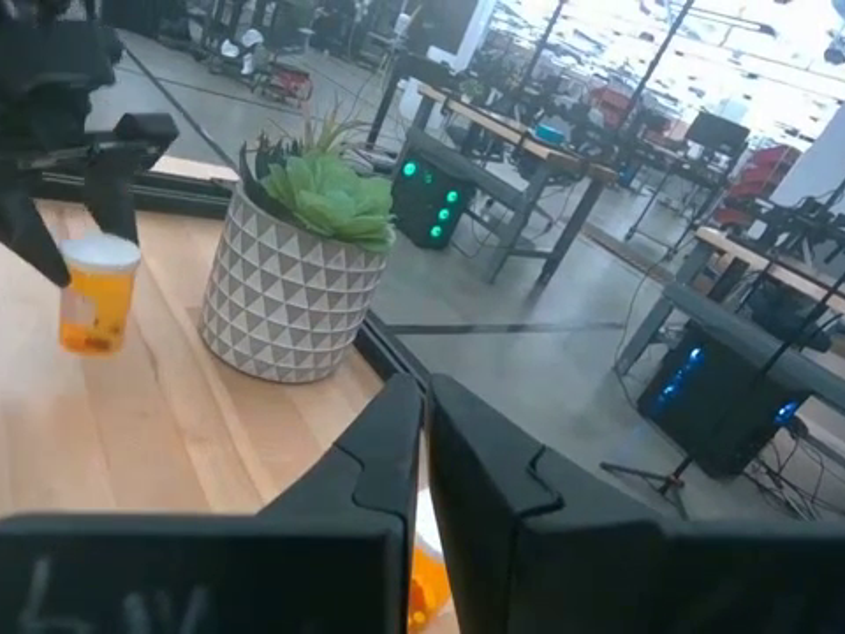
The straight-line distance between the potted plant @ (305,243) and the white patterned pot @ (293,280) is 29 mm.
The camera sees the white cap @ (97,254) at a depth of 338 mm.
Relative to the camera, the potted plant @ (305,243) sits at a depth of 397 mm.
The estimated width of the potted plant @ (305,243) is 120 mm.
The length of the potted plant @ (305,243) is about 208 mm.
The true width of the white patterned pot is 123 mm.
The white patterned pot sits 407 mm from the camera.
